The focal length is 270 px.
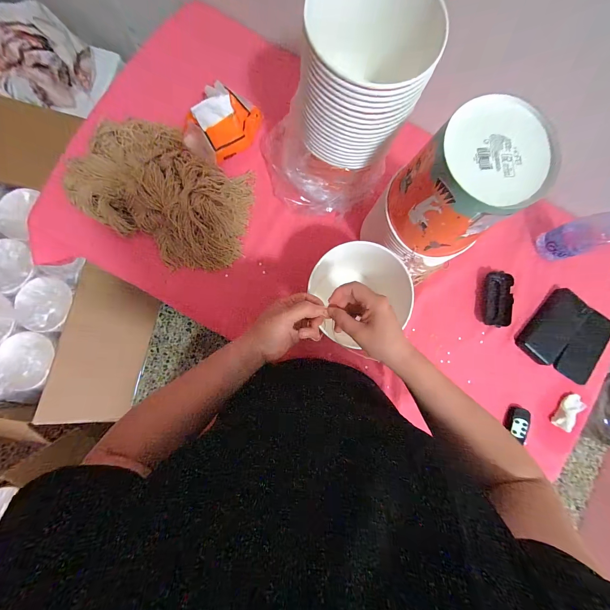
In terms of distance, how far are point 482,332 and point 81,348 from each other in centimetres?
107.8

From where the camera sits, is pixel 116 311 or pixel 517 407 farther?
pixel 116 311

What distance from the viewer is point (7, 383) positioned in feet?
2.474

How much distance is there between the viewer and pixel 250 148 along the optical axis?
54.0cm

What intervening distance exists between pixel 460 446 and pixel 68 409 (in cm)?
101.6

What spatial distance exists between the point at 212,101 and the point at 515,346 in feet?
2.461

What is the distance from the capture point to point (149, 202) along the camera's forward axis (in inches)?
18.30

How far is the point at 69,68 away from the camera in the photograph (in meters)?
0.756

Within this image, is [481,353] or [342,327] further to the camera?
[481,353]

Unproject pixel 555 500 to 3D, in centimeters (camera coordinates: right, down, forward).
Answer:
(25.4, 19.8, 27.4)

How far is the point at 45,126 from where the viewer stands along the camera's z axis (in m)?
0.939

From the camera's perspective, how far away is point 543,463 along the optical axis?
0.552 m

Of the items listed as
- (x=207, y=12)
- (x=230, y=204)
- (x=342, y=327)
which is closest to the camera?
(x=342, y=327)

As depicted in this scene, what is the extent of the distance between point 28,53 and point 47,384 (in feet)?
2.911

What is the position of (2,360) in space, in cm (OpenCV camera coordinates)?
(-84.1, 15.4, 74.9)

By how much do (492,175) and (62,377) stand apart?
110.3cm

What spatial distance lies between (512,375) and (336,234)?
461 millimetres

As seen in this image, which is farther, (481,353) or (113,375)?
(113,375)

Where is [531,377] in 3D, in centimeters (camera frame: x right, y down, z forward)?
(45.9, 14.7, 54.6)

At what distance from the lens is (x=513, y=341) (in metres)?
0.552

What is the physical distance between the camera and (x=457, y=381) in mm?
544

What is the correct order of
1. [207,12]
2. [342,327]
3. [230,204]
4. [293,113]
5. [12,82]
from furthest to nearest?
[12,82]
[207,12]
[230,204]
[293,113]
[342,327]

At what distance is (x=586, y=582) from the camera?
0.203 meters
